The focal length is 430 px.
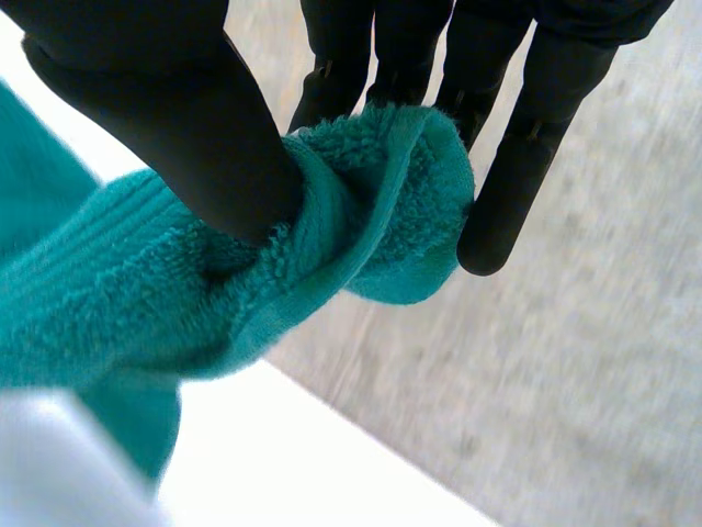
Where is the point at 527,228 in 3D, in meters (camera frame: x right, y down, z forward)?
(0.237, -0.041, 0.568)

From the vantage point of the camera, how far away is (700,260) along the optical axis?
0.483 meters

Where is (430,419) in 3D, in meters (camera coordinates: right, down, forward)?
(0.119, 0.228, 0.616)

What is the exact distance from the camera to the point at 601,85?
1.746 ft

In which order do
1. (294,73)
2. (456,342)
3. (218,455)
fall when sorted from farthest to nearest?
1. (294,73)
2. (456,342)
3. (218,455)

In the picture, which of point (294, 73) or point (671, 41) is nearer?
point (671, 41)

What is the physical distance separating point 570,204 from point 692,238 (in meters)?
0.132

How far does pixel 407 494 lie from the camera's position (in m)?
0.554

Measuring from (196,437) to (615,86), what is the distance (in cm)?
65.4

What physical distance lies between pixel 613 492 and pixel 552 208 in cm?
35.0

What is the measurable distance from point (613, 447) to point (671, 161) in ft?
1.126

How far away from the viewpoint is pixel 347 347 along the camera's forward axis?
2.243 ft

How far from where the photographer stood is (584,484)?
0.523 meters

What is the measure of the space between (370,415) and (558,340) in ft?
0.960

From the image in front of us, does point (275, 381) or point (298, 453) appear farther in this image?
point (275, 381)

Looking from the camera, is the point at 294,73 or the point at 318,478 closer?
the point at 318,478

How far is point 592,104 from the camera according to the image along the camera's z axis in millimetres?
537

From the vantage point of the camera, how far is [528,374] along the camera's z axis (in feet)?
1.832

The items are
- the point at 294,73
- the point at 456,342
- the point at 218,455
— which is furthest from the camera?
the point at 294,73

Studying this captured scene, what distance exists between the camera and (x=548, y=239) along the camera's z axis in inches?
21.88

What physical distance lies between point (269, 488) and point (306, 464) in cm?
7.1

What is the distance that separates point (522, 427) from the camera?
0.558 meters

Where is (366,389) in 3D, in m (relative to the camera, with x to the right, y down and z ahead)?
(0.030, 0.199, 0.664)
